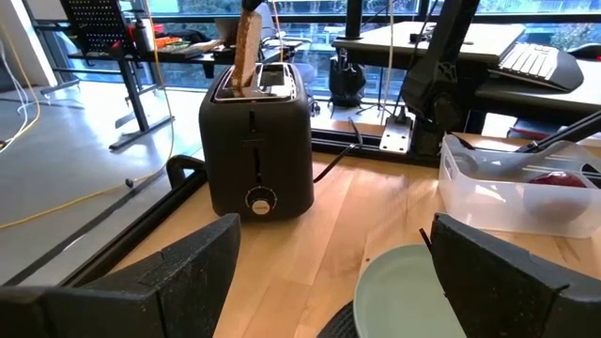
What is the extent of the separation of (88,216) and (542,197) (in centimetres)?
215.3

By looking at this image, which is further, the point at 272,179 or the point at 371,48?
the point at 371,48

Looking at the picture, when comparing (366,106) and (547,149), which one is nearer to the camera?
(547,149)

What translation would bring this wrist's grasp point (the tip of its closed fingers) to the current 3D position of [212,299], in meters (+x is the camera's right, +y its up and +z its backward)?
(-0.035, -0.016, 0.026)

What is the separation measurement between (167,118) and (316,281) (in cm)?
312.7

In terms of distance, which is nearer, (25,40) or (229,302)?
(229,302)

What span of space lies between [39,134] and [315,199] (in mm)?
3495

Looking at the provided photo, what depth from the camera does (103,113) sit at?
3.32 metres

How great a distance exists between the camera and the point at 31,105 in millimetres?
3511

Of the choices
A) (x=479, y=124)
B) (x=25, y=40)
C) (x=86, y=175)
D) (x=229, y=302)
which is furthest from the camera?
(x=25, y=40)

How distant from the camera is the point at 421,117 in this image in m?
0.54

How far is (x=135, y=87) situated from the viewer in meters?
2.58

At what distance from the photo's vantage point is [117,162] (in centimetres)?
237.7

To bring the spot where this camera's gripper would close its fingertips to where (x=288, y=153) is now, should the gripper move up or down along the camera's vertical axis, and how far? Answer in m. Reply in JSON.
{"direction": "up", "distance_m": 0.042}

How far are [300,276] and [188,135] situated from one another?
2.67 meters

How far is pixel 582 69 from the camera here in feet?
2.79

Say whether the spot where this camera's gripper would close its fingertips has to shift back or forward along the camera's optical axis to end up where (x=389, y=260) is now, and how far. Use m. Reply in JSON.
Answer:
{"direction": "forward", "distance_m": 0.238}

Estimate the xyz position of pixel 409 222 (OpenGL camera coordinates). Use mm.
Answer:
(151, -73, -431)

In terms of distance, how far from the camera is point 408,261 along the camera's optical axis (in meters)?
0.35

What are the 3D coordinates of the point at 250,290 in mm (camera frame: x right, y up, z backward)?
(-60, -134, -342)

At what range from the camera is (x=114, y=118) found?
318.4cm

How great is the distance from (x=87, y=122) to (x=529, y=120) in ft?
12.01

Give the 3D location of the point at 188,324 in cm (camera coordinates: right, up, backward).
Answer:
(-2.7, -3.6, -7.0)

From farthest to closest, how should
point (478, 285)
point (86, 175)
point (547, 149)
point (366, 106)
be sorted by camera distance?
1. point (366, 106)
2. point (86, 175)
3. point (547, 149)
4. point (478, 285)

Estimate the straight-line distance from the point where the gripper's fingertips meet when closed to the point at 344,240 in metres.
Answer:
0.31

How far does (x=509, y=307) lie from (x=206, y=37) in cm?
272.4

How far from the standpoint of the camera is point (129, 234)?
0.41m
